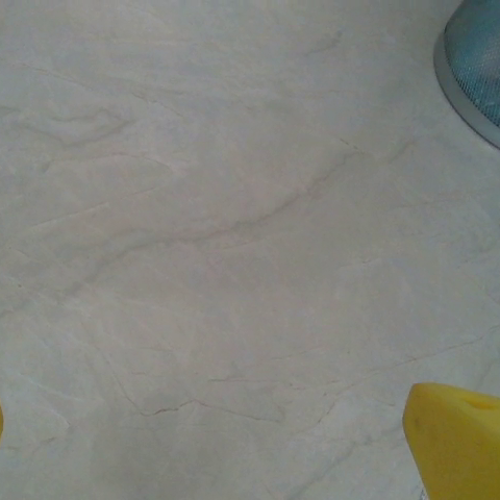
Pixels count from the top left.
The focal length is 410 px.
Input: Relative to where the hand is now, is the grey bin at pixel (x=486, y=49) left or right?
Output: right
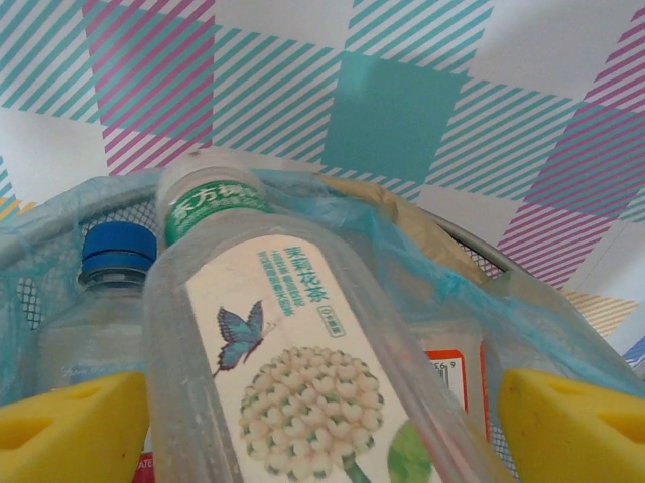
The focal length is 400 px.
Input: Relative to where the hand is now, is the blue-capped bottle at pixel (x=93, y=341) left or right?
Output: left
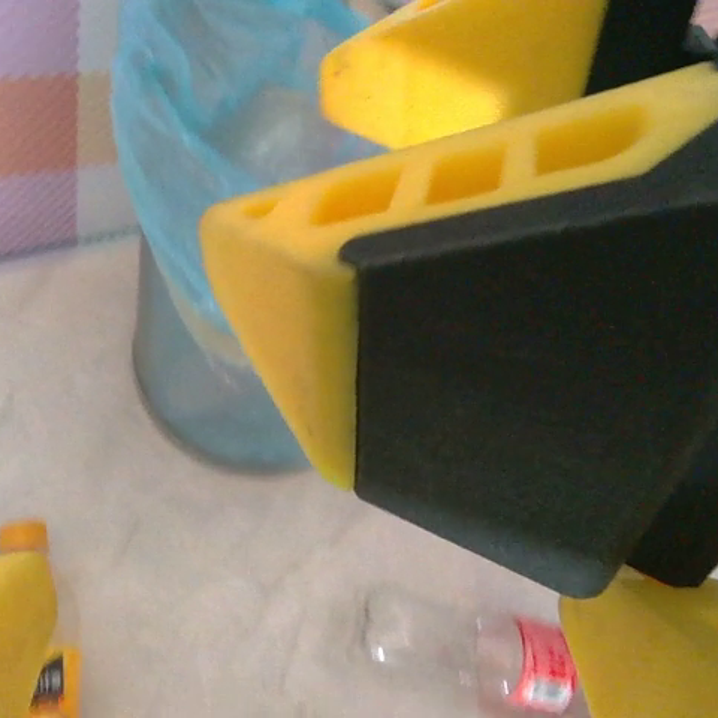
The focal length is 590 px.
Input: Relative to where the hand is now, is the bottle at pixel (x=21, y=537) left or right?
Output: left
